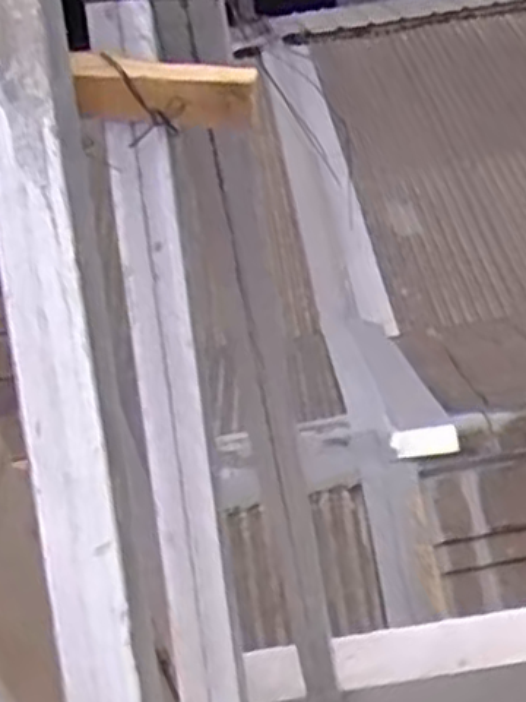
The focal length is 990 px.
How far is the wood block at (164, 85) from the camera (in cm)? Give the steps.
Edges: (72, 81), (256, 99)
Real size: about 9.5 cm
Apparent size = sqrt((256 - 72)^2 + (99 - 81)^2) = 185 px
Distance = focal length * real size / apparent size = 990 * 9.5 / 185 = 50.8 cm
